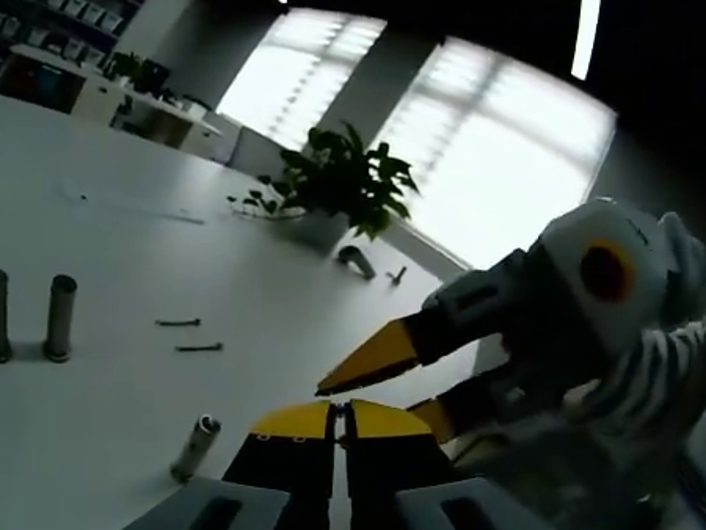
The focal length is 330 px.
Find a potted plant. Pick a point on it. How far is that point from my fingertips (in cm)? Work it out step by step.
Where the fingertips would meet: at (343, 412), depth ≈ 11.6 cm
Potted plant: at (334, 187), depth ≈ 93.4 cm
Ahead = object depth − fingertip depth = 93.4 − 11.6 = 81.8 cm
Right of the fingertips ≈ -0.2 cm
Down from the fingertips ≈ -25.7 cm
Distance = √(ahead² + right² + down²) = √(81.8² + (-0.2)² + (-25.7)²) = 85.7 cm
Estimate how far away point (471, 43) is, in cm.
247.0
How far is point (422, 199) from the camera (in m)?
2.648
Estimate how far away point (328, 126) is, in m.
3.093
